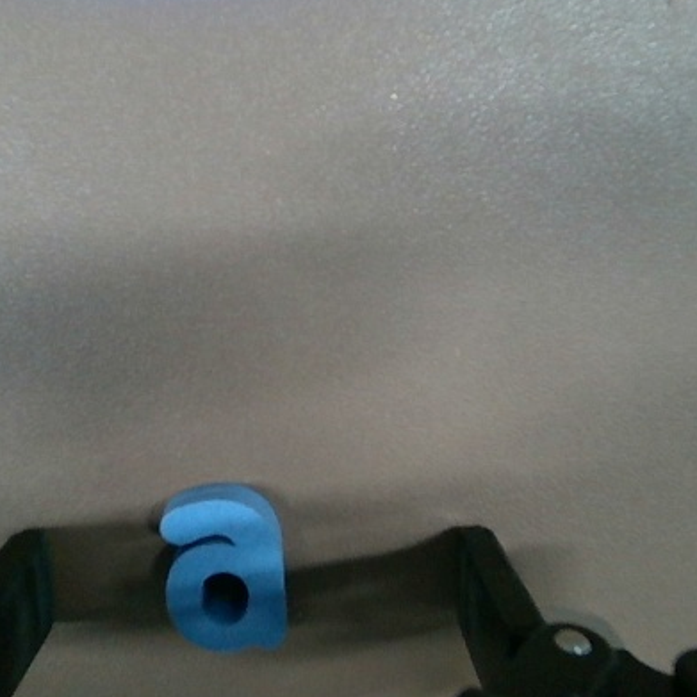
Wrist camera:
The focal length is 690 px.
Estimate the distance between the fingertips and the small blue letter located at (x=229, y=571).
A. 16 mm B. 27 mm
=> B
